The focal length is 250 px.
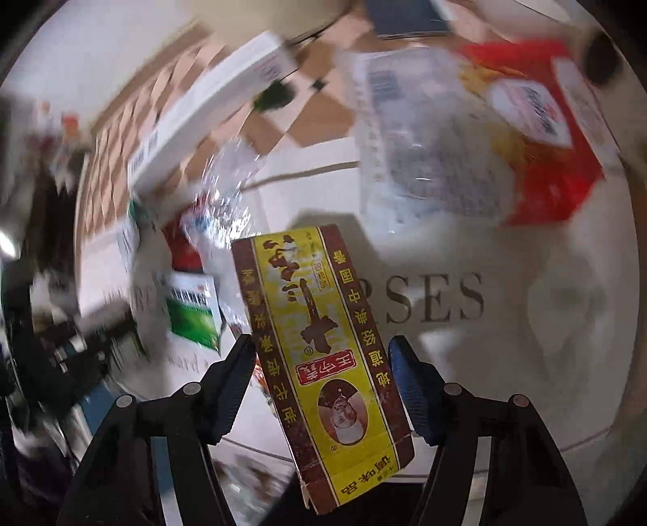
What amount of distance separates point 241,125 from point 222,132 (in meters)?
0.019

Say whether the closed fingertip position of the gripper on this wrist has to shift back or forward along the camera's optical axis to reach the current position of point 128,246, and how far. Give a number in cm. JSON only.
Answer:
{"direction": "forward", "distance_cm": 7.8}

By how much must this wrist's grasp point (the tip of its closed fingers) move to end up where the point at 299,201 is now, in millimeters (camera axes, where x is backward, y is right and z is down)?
(-6, -13, -79)

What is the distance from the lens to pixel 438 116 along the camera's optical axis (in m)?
0.104

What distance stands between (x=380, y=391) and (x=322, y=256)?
67mm

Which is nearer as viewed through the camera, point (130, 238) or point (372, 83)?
point (372, 83)

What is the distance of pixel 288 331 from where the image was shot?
0.324 feet

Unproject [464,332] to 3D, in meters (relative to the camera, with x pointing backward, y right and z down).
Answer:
(-0.118, 0.079, 0.031)

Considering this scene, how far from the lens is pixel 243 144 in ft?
0.487

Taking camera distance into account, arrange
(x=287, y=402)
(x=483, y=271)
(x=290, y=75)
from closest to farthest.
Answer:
(x=287, y=402), (x=483, y=271), (x=290, y=75)

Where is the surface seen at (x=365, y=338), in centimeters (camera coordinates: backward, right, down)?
(-10.5, 2.0, 2.7)

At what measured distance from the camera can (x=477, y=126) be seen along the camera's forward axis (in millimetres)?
97

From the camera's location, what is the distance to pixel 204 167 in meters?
0.163

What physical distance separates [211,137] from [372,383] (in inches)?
7.87

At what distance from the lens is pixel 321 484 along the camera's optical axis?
7.3 cm

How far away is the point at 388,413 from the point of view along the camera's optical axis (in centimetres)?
9.2

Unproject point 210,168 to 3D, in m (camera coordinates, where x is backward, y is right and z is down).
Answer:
(-0.160, -0.082, -0.080)

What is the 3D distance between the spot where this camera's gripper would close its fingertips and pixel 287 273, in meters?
0.046

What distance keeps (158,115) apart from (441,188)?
29.4cm

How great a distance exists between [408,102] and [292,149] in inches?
2.91

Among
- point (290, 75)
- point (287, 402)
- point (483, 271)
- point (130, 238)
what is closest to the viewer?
point (287, 402)

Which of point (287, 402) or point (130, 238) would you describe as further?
point (130, 238)

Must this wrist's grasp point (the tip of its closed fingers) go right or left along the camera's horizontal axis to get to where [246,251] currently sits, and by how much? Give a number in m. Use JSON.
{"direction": "left", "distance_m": 0.034}

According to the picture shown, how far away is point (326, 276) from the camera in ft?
0.371

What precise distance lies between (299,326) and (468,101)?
0.150 meters

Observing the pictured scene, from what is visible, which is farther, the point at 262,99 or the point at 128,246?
the point at 128,246

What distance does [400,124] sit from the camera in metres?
0.111
